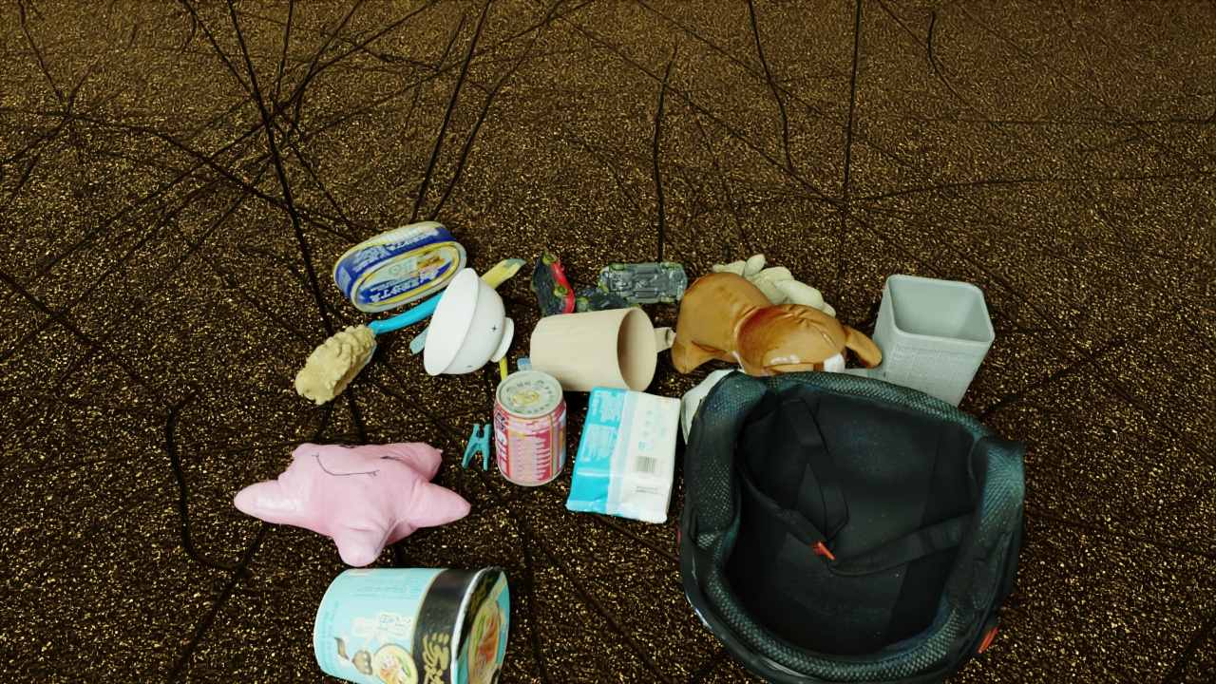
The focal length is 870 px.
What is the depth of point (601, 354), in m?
0.855
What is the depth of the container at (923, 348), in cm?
84.2
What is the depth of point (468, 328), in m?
0.889
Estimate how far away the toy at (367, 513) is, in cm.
76.7
